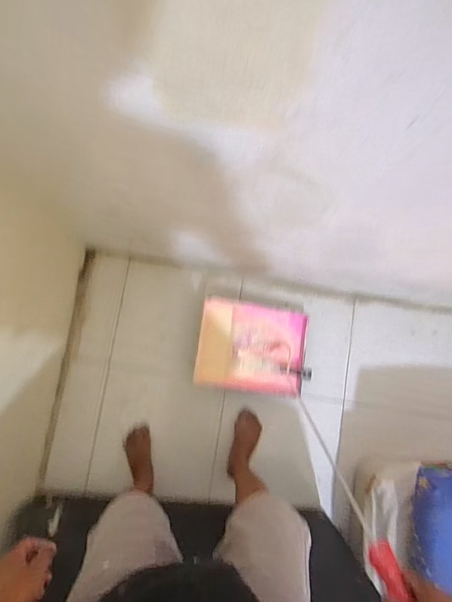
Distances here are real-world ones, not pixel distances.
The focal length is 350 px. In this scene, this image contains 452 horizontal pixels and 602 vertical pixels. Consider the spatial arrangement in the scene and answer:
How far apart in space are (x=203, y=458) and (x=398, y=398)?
2.333ft

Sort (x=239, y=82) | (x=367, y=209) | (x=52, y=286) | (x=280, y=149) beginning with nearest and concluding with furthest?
1. (x=239, y=82)
2. (x=280, y=149)
3. (x=52, y=286)
4. (x=367, y=209)

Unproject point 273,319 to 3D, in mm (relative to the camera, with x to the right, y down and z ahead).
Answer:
(160, 61, 1196)

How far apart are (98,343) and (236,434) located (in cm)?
56.5

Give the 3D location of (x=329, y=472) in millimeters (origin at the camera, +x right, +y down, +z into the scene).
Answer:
(341, 568, 1170)

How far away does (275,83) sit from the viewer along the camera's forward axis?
352 mm

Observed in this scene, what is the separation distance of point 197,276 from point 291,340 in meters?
0.394

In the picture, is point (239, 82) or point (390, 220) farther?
point (390, 220)

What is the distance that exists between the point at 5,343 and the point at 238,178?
0.720 metres

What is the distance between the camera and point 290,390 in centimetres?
117.5

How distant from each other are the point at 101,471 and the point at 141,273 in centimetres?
67.6

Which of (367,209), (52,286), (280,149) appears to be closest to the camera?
(280,149)

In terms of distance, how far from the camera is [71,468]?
3.778 feet

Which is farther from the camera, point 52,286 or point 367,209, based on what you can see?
point 367,209

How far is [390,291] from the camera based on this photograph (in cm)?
125.2

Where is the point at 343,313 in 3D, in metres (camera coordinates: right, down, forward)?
(0.417, 0.043, 1.255)

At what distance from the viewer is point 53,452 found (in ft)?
3.798

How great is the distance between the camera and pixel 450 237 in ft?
3.919

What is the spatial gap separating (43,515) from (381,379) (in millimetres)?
1168

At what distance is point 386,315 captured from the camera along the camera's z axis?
1.267 m

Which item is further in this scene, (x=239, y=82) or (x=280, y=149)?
(x=280, y=149)

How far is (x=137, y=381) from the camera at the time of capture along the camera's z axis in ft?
4.053

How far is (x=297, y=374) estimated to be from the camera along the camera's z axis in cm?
117.4
